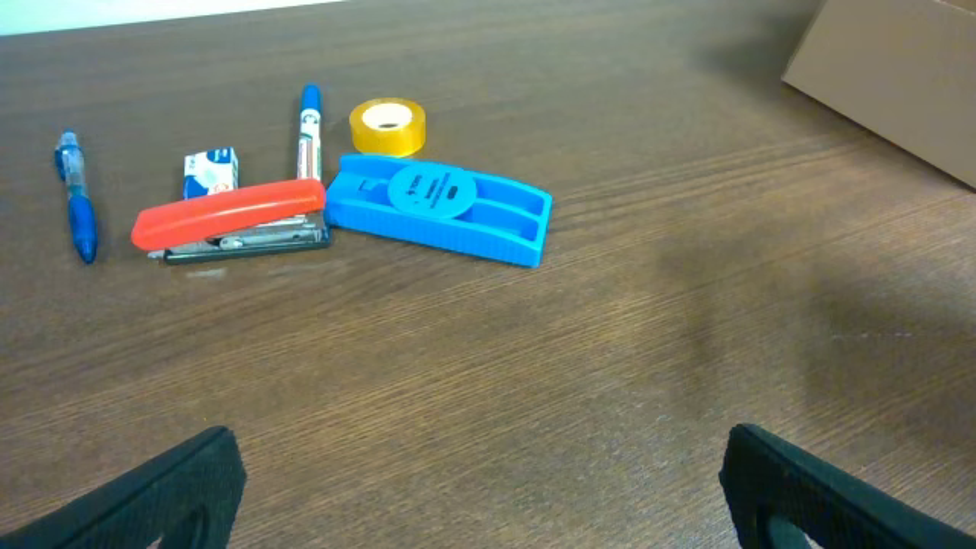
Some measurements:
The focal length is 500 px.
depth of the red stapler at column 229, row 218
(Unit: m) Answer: 0.269m or so.
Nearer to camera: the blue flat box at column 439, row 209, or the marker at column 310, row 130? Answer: The blue flat box is nearer the lens.
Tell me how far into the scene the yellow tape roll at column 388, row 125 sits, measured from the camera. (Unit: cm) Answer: Roughly 35.6cm.
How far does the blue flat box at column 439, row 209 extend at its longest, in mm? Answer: 133mm or so.
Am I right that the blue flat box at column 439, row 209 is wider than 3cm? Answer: Yes.
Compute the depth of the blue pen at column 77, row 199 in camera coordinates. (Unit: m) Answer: 0.300m from the camera.
